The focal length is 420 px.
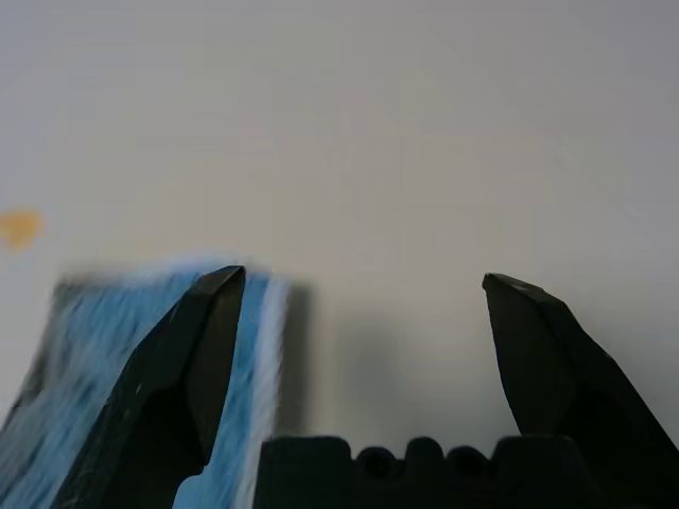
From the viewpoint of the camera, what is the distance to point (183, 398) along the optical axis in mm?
74

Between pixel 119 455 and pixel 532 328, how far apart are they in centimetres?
8.7

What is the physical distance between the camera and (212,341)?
0.298ft

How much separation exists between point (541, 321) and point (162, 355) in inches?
3.18

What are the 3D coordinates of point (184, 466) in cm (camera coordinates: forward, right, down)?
(8.0, -2.9, 4.1)

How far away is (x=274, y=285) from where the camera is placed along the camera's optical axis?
18.6cm

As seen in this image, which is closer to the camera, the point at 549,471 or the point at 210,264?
the point at 549,471

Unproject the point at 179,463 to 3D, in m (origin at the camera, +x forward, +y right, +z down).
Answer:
(0.078, -0.029, 0.040)

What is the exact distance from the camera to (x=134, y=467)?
6.4 centimetres

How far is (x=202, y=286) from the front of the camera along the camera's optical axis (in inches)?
3.97

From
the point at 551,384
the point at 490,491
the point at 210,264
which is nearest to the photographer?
the point at 490,491

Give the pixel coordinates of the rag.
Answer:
(107,382)

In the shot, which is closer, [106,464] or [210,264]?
[106,464]

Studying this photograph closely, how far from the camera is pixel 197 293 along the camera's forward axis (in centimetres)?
9.6

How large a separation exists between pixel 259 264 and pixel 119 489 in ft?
0.461

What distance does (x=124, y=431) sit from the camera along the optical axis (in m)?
0.064

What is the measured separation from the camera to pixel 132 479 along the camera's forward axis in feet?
0.207
